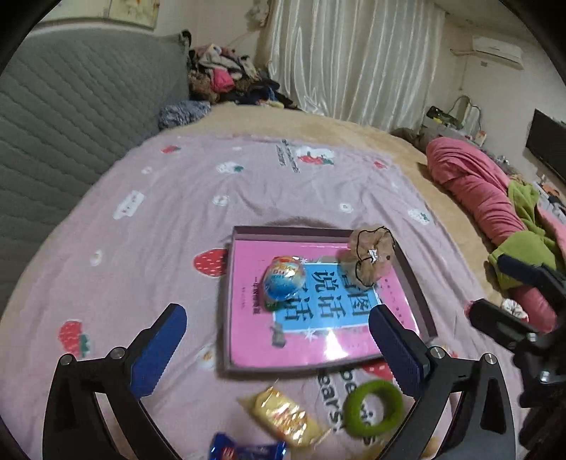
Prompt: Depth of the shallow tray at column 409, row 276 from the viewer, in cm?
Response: Maybe 33.8 cm.

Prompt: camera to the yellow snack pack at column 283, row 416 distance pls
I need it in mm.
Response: Its depth is about 175 mm.

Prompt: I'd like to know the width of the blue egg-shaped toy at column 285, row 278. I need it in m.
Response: Somewhere near 0.059 m.

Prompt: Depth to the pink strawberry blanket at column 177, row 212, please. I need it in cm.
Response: The depth is 39.5 cm.

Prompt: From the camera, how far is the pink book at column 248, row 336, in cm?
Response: Roughly 25.9 cm.

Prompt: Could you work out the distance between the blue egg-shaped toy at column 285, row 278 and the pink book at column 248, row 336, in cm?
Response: My estimate is 9.0 cm.

